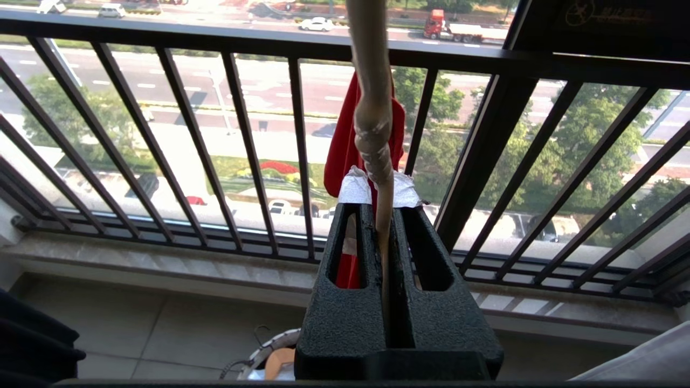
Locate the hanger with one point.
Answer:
[373,135]

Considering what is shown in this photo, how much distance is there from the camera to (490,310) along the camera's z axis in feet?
3.77

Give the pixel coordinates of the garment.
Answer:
(345,145)
